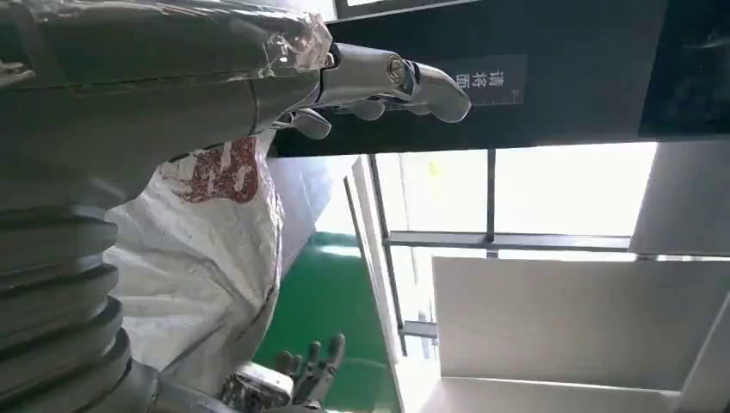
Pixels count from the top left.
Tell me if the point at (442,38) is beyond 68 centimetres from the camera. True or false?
false
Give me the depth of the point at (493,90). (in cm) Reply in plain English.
The distance from the camera to the point at (493,90) is 36.4 centimetres.
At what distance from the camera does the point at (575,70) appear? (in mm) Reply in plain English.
The point at (575,70) is at a depth of 336 millimetres.
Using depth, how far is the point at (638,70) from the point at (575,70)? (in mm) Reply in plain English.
The vector from the point at (638,70) to the point at (575,70) has a length of 50 millimetres.
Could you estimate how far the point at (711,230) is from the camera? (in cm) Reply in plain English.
In camera coordinates, the point at (711,230) has a depth of 213.5 centimetres.
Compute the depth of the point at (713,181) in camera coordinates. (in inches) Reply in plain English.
The range from the camera to the point at (713,181) is 78.5 inches.
